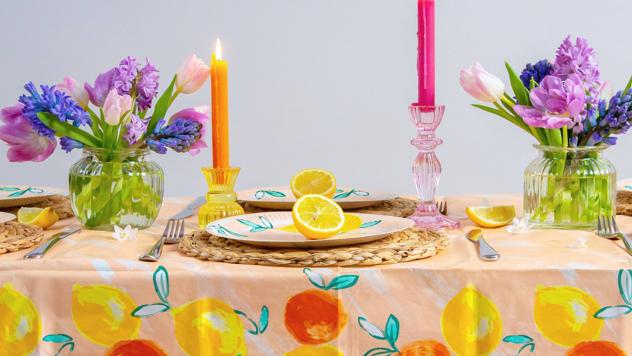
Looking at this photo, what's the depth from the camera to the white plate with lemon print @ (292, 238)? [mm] Depth: 1214 mm.
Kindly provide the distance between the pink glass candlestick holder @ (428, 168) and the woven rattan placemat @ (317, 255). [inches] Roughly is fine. That's roughly 11 in.
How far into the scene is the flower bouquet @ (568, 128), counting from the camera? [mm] About 1336 mm from the camera.
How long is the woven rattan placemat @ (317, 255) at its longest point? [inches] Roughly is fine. It measures roughly 12 in.
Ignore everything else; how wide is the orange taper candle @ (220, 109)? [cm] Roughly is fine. Probably around 2 cm.
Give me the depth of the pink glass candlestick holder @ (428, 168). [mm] 1383 mm.
